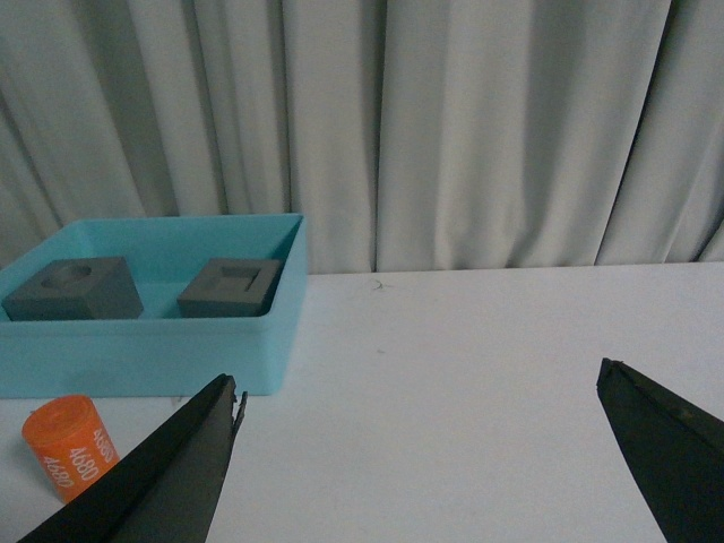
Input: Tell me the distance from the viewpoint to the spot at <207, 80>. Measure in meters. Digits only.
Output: 0.521
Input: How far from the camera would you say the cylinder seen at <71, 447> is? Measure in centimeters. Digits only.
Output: 32.3
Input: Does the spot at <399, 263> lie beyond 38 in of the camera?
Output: No
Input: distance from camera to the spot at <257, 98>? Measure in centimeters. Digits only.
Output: 51.8
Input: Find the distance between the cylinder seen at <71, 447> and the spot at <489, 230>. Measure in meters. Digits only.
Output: 0.519
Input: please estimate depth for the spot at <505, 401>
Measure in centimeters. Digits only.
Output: 43.9
